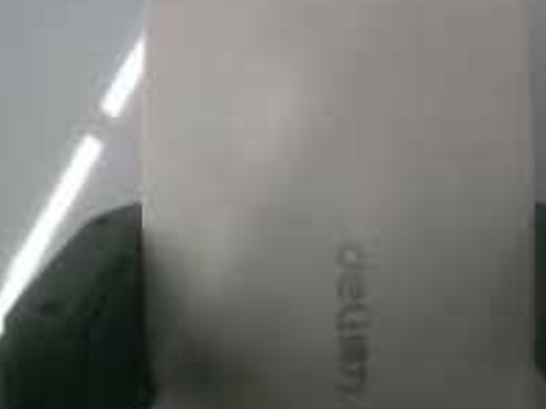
Work out how far the spot at pixel (246, 123) is from the camera's viewpoint.
A: 8.8cm
B: 14.8cm
Answer: A
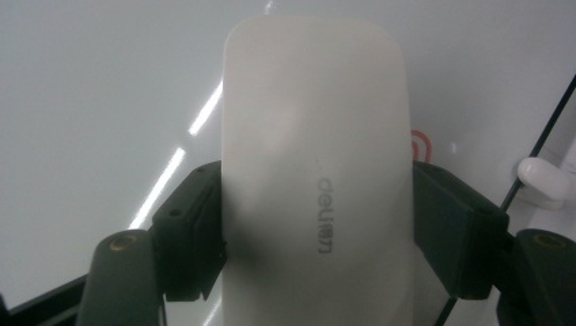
Work out how far the spot at pixel (468, 173) is from the camera's viewpoint.
A: 7.3cm
B: 12.7cm
Answer: B
